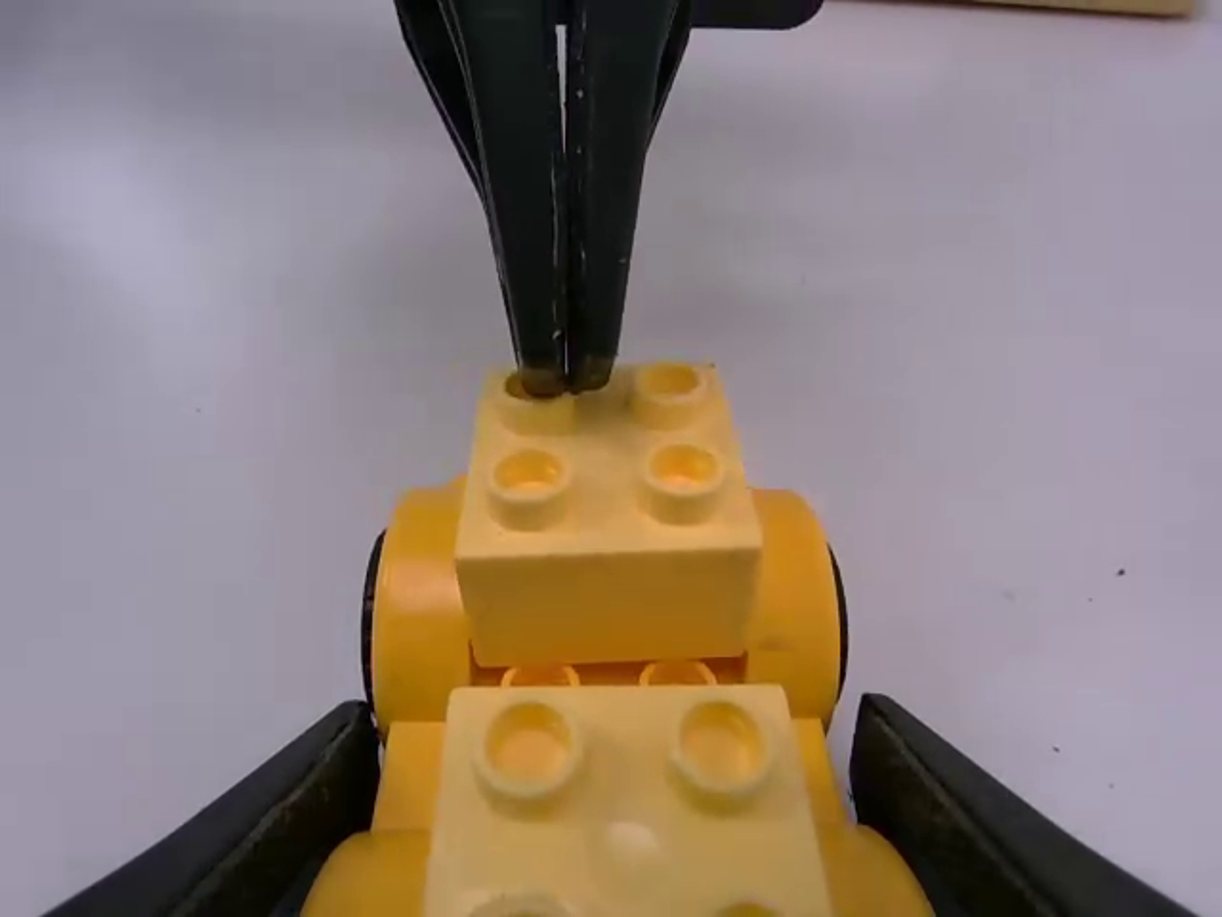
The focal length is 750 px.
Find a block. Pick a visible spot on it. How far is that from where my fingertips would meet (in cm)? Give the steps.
Where the fingertips would meet: at (618, 742), depth ≈ 9.5 cm
Block: at (608, 583), depth ≈ 7.9 cm
Ahead = object depth − fingertip depth = 7.9 − 9.5 = -1.6 cm
Right of the fingertips ≈ -0.1 cm
Down from the fingertips ≈ -2.3 cm
Total distance = √(ahead² + right² + down²) = √((-1.6)² + (-0.1)² + (-2.3)²) = 2.8 cm
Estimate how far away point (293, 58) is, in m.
0.274
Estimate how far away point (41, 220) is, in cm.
19.4
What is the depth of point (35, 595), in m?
0.121
